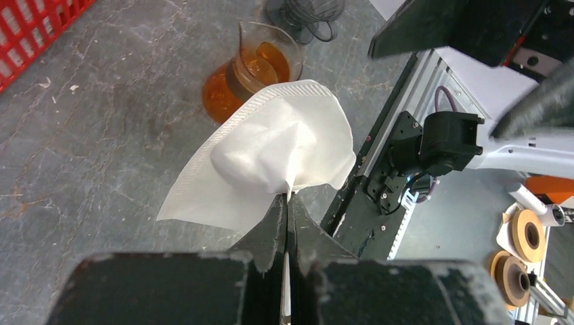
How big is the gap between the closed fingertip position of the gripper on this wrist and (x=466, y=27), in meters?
0.170

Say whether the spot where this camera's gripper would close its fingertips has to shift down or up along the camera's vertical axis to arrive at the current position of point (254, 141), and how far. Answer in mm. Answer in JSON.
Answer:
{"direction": "up", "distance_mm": 28}

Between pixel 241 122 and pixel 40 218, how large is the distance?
0.286 m

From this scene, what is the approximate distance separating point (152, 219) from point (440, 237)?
510mm

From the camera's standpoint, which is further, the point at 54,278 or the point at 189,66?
the point at 189,66

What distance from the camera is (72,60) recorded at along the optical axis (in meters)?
0.324

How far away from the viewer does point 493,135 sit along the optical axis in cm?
12.3

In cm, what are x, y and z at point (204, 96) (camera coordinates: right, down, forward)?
(-11.4, -8.8, 38.4)

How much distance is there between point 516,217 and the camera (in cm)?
66.2

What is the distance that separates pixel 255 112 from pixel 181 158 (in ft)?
0.859

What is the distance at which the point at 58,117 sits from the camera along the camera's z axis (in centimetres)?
30.9

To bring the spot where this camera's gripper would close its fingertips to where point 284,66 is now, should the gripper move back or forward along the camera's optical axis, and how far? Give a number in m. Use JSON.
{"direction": "forward", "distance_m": 0.187}

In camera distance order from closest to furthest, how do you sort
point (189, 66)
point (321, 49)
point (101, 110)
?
1. point (101, 110)
2. point (189, 66)
3. point (321, 49)

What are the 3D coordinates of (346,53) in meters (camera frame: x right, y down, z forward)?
(0.099, -0.200, 0.531)

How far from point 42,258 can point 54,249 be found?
0.038 ft

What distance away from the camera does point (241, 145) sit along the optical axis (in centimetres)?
13.3

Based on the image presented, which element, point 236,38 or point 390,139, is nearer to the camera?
point 236,38

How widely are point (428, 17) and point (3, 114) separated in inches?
15.32

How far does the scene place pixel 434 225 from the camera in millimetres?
560

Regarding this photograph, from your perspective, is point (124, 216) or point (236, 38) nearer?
point (124, 216)

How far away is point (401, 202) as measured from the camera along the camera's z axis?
51.7 cm

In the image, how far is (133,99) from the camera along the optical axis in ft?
1.139

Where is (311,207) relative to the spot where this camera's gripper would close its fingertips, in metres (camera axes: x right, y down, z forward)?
(0.031, 0.048, 0.290)

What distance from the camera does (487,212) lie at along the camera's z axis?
2.129 ft

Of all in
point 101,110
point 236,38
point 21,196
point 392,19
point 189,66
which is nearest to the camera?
point 392,19

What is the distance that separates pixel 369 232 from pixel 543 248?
0.514 meters

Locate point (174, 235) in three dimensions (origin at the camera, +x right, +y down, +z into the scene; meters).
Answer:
(-0.138, 0.085, 0.344)
